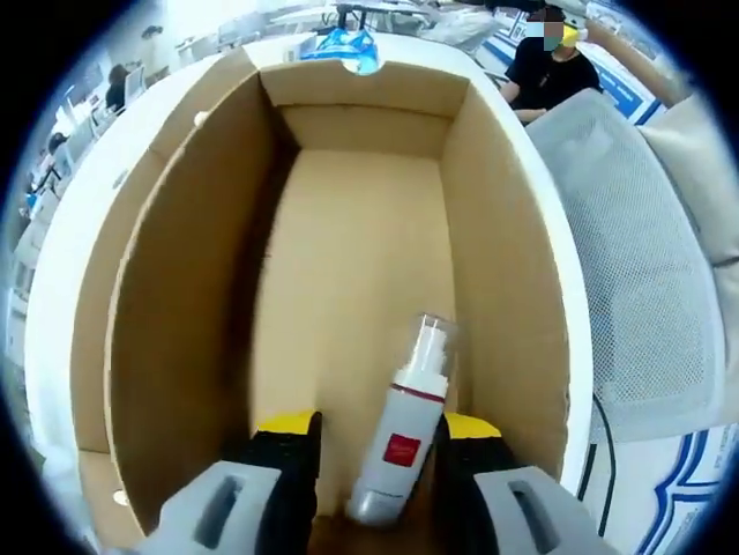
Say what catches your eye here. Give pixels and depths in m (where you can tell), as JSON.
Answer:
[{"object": "blue packet", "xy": [343, 46]}, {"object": "white table", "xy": [52, 288]}, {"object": "open shoe box", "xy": [346, 265], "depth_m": 0.149}]

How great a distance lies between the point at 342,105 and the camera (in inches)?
5.40

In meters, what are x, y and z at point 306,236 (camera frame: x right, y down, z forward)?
(-0.049, -0.042, 0.152)

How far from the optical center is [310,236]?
152 mm

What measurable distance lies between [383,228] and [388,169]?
0.062 meters

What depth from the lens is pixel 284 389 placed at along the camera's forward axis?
0.125 metres

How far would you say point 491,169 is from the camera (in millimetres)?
106

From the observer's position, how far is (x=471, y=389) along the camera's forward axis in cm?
12.3

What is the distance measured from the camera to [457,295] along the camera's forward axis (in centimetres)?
15.0

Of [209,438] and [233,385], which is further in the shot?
[233,385]

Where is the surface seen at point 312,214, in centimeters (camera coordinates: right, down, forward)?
(-4.7, -5.9, 15.7)

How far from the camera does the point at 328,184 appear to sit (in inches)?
6.54

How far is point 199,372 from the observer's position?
0.094 m

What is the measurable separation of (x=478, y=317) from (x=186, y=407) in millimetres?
156

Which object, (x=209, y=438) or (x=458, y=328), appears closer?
(x=209, y=438)

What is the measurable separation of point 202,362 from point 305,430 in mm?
65

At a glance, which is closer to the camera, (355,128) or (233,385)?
(233,385)

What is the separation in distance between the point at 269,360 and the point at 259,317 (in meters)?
0.027
